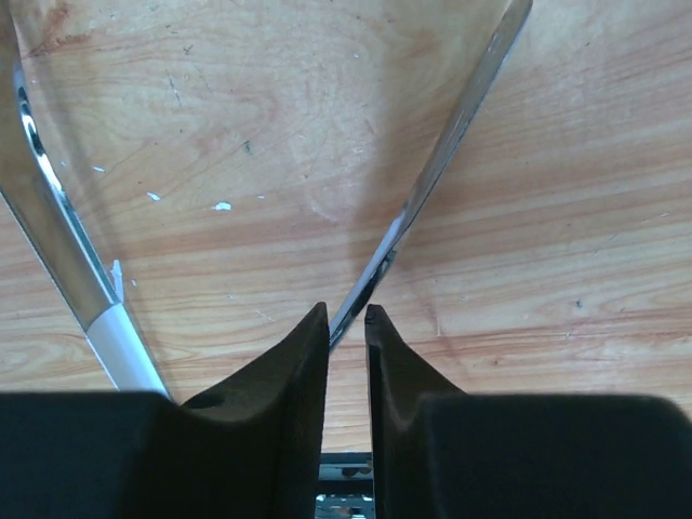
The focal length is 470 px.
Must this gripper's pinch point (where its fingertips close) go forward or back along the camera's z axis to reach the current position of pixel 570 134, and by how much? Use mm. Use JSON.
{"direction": "back", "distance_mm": 23}

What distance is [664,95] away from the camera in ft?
0.379

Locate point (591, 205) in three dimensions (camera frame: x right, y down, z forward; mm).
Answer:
(74, -16, 136)

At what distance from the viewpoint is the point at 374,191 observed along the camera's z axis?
0.490ft

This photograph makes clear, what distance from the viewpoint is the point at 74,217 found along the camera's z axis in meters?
0.182

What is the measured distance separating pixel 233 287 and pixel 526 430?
163 millimetres

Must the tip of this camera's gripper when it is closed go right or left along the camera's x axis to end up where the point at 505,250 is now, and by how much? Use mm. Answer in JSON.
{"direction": "right", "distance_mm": 51}

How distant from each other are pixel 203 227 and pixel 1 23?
85 millimetres

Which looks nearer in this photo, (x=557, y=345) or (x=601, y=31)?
(x=601, y=31)

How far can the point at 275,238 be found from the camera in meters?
0.168

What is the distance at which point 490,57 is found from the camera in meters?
0.121

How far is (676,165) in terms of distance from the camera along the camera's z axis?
124 millimetres

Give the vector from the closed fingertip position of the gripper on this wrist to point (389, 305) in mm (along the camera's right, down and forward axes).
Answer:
(15, -2, 24)

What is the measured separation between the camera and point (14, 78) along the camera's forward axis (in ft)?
0.503

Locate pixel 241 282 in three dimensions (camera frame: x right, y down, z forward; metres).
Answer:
(-0.040, 0.009, 0.183)

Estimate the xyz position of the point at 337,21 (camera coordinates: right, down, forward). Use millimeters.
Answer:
(-2, -64, 124)

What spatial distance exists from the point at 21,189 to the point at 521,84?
0.568ft

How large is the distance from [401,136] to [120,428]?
11.9 centimetres

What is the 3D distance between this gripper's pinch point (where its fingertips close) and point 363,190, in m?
0.041

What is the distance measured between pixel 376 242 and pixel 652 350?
105mm

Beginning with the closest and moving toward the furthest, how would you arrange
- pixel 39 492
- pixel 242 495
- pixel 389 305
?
pixel 39 492
pixel 242 495
pixel 389 305

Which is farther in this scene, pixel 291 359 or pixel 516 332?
pixel 516 332

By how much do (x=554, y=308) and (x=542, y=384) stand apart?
0.037 metres

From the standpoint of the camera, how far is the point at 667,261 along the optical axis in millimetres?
139

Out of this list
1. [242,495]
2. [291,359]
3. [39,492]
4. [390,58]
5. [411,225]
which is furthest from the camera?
[411,225]

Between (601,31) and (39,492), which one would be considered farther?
(601,31)

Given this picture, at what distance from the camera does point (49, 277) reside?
206 millimetres
